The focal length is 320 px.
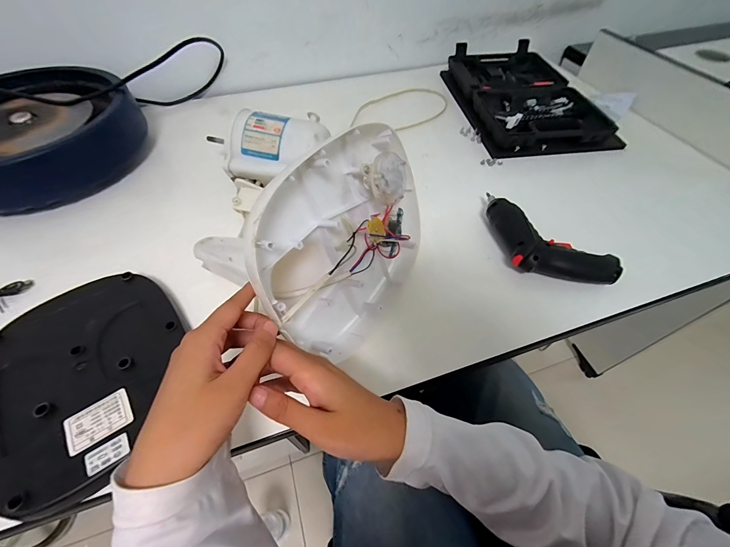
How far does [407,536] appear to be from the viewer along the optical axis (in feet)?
1.315

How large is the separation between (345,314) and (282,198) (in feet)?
0.480

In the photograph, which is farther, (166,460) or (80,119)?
(80,119)

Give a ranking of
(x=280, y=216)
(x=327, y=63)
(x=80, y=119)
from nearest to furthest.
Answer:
(x=280, y=216)
(x=80, y=119)
(x=327, y=63)

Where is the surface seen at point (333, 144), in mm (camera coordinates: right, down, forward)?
(-29, -117, 290)

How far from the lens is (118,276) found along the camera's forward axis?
37.3cm

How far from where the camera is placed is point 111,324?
1.128 feet

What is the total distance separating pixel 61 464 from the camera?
10.28 inches

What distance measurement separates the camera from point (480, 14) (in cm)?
75.4

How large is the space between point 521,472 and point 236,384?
0.707 ft

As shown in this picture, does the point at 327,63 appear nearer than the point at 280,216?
No

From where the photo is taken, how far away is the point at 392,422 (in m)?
0.228

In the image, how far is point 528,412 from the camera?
1.664 feet

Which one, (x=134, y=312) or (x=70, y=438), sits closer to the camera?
(x=70, y=438)

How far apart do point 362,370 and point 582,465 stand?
200 millimetres

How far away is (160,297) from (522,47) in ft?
2.926

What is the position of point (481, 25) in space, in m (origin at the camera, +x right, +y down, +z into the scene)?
(0.279, -0.594, 0.763)

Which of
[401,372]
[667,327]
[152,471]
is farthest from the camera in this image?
[667,327]

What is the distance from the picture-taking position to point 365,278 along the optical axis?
372 mm

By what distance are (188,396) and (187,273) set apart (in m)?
0.270

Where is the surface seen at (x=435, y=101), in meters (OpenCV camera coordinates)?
(0.148, -0.360, 0.668)

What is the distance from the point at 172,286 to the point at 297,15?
0.613m

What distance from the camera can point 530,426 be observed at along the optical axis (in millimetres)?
498
